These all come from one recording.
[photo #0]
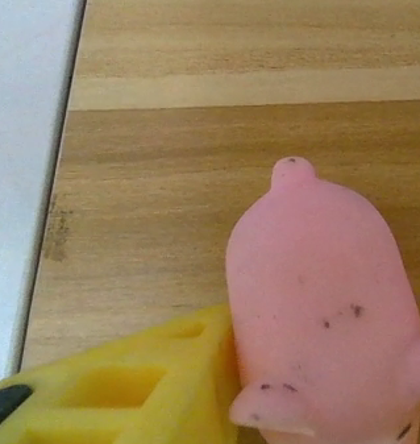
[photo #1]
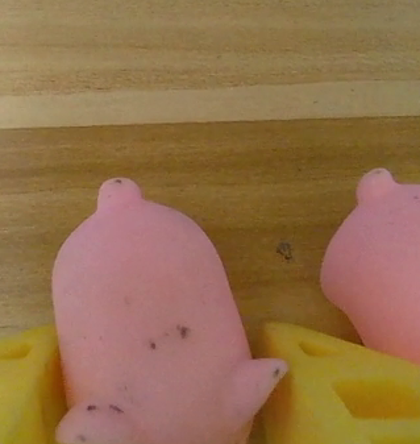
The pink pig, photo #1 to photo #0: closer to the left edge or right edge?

right edge

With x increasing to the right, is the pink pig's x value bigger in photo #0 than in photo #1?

yes

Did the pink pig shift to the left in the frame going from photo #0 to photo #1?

yes

